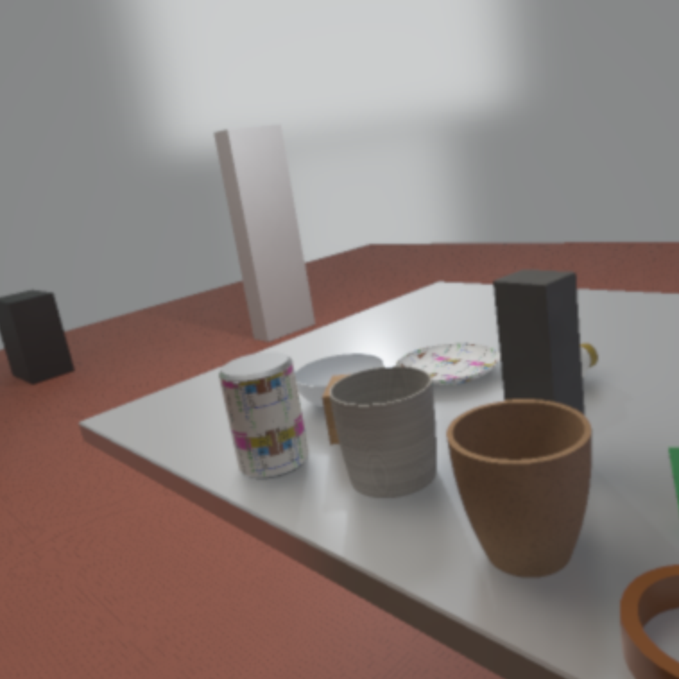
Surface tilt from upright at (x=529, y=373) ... 0 degrees
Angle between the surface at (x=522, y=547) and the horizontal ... 75 degrees
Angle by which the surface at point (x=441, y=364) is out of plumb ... 89 degrees
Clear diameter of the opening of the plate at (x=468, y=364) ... 13.7 cm
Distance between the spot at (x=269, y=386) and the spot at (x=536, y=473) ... 28.7 cm
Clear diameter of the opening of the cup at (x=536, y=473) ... 8.9 cm
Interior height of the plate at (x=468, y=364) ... 1.2 cm
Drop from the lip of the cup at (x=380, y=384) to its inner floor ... 8.3 cm
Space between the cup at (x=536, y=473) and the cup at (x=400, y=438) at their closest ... 6.9 cm
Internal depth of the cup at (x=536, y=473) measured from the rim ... 9.2 cm
